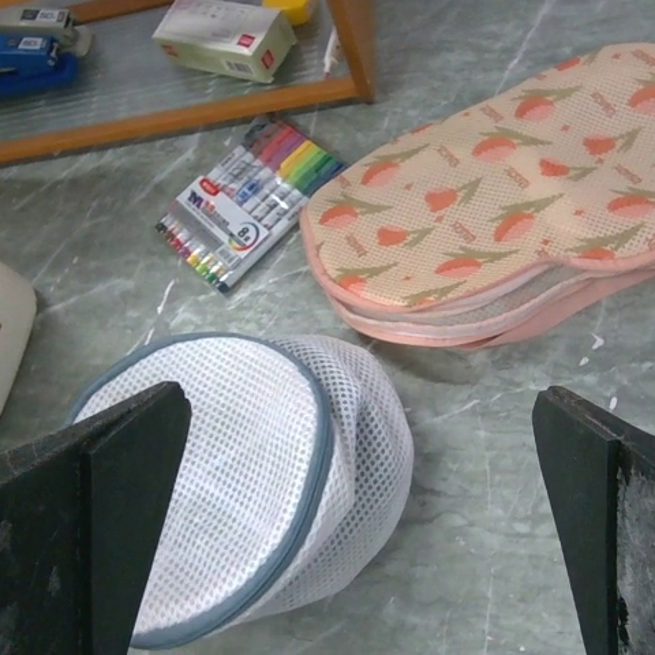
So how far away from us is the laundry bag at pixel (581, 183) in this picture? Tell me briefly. Roughly 396 millimetres.
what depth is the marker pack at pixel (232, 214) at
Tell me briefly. 469 millimetres.
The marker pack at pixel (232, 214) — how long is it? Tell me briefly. That's around 139 millimetres.
